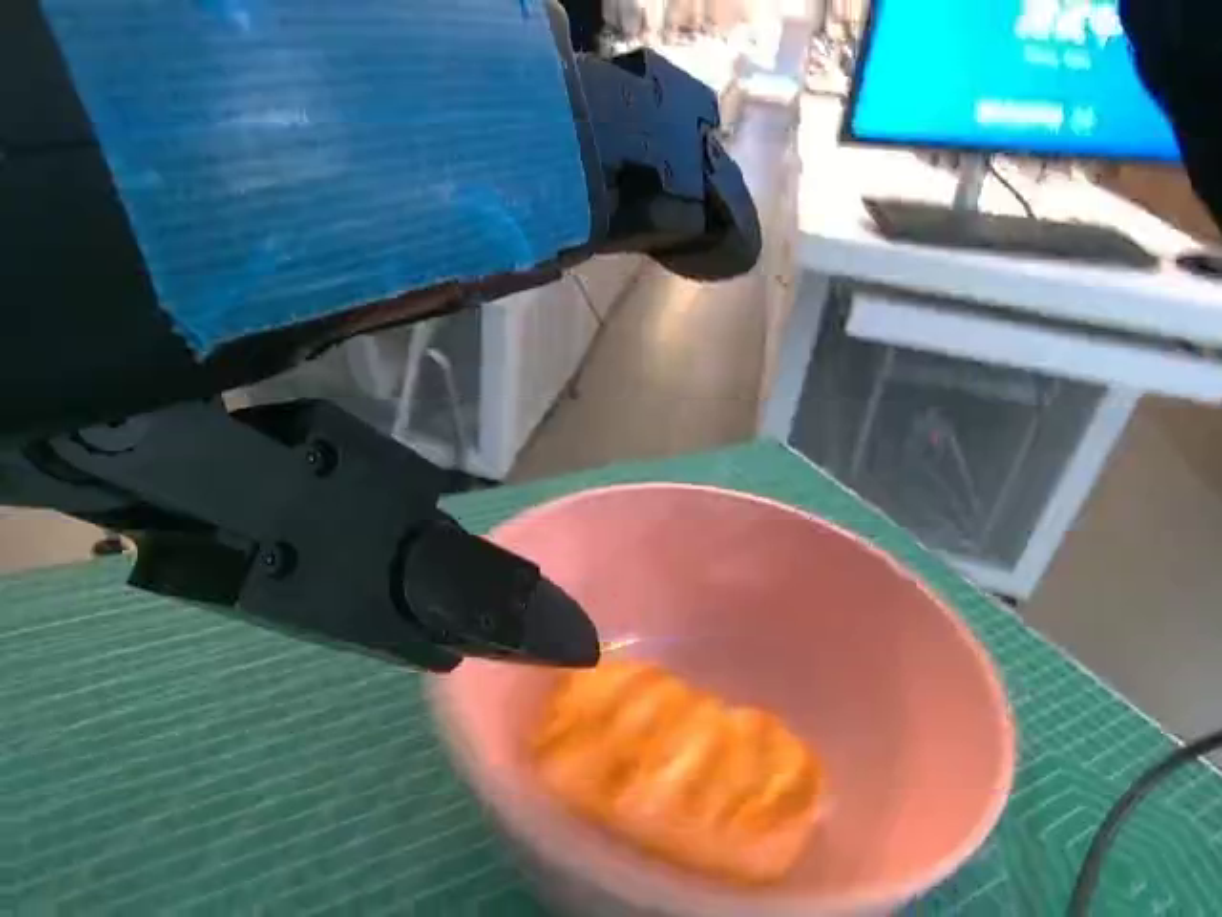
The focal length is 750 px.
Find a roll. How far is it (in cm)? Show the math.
Location: (680, 763)
Edge pixels: (542, 716), (815, 827)
Span in pixels = √((815 - 542)² + (827 - 716)²) = 295 px
Physical span ≈ 9.6 cm
Distance = focal length × physical span / span in pixels = 750 × 9.6 / 295 = 24.4 cm
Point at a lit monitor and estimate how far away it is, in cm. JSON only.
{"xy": [1003, 75], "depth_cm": 88.9}
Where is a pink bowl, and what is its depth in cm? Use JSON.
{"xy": [917, 669], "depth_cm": 29.2}
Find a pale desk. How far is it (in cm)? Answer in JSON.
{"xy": [1032, 289], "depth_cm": 91.3}
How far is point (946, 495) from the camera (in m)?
1.26
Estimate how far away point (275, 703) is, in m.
0.33
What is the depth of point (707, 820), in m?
0.23
